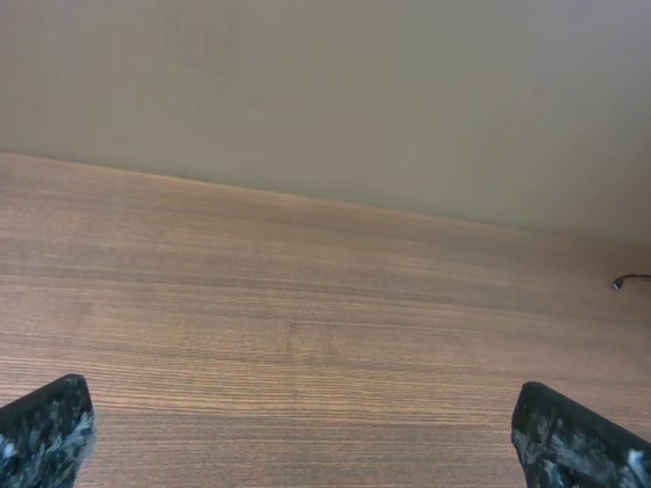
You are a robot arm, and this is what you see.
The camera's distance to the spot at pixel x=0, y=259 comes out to 36.5 cm.
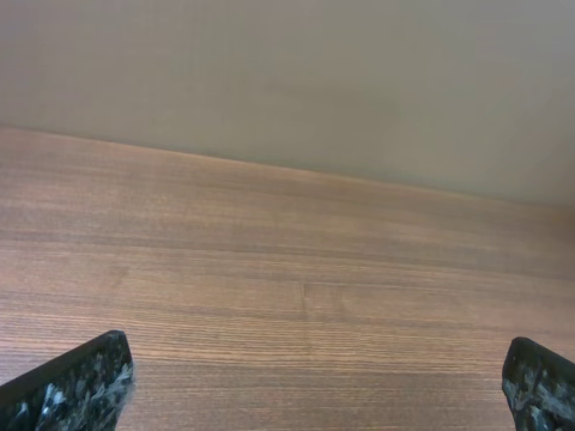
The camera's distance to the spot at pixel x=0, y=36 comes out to 52.9 cm.
